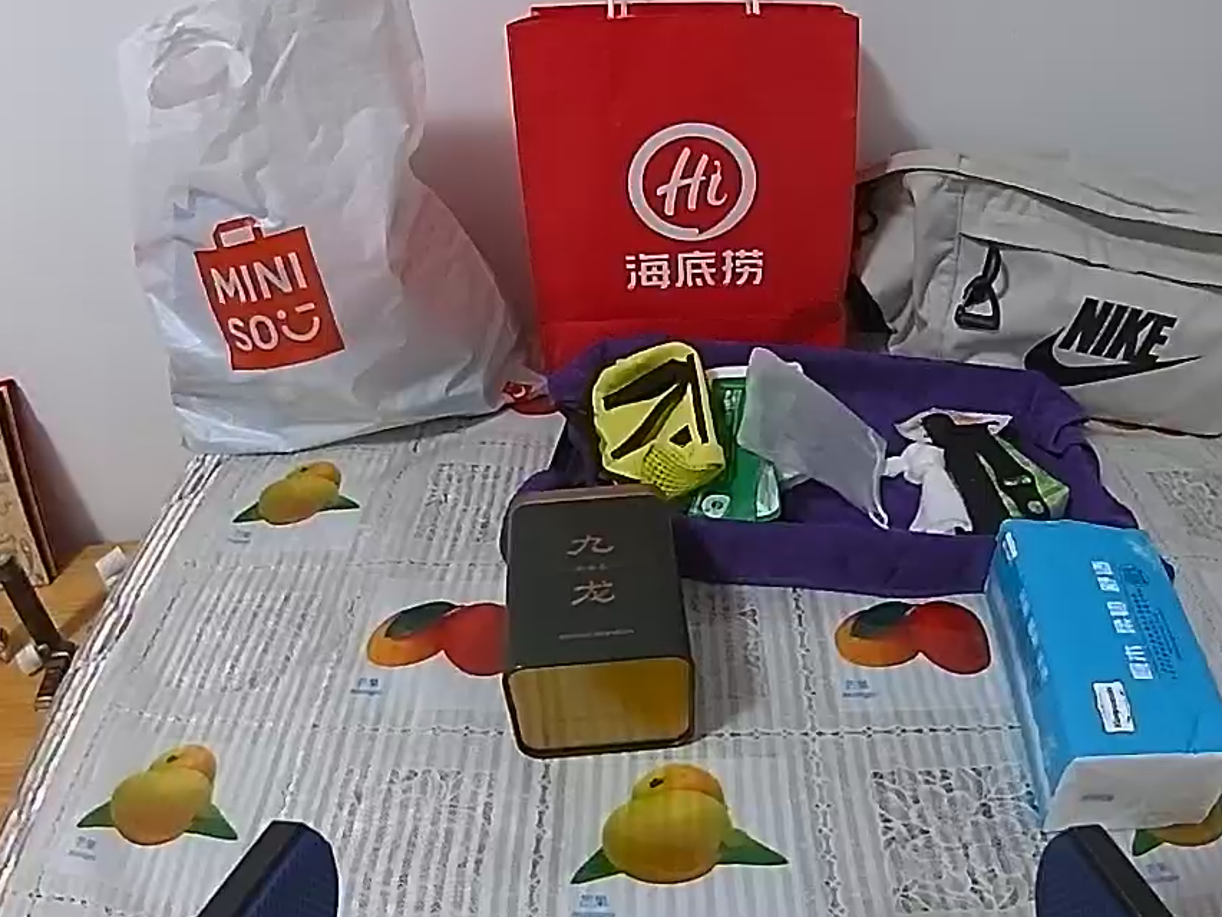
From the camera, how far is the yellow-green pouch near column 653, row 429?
Around 51.0 cm.
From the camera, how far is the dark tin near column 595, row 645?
Around 36.6 cm.
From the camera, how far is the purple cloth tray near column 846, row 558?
Around 46.7 cm.
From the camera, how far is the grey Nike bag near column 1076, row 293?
Around 56.1 cm.
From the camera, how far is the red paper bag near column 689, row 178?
Around 54.6 cm.
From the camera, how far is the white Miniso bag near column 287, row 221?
Around 45.0 cm.
